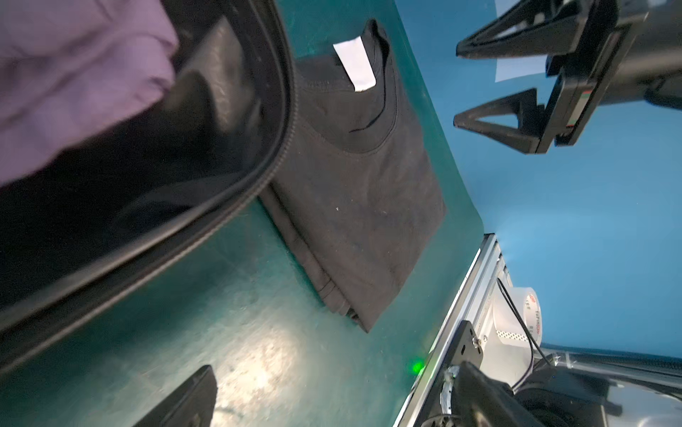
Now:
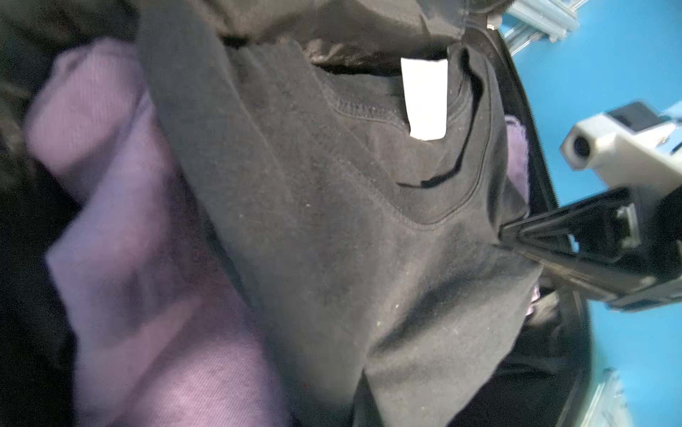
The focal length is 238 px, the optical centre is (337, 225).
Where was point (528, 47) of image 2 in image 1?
out of view
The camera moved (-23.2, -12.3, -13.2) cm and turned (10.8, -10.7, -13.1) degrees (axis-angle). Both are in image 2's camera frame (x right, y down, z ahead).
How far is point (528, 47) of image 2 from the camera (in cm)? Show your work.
Same point in image 1: out of view, so can't triangulate
Depth by eye ~ 51.7 cm
